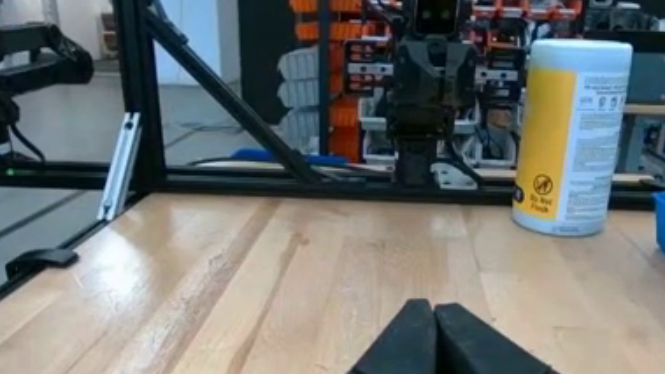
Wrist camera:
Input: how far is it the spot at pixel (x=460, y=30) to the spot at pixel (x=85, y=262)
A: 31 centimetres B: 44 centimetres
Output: B
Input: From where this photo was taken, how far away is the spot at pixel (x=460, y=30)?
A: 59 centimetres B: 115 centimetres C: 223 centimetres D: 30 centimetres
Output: A
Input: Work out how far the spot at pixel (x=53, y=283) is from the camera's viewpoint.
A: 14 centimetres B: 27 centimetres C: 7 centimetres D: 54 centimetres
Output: D
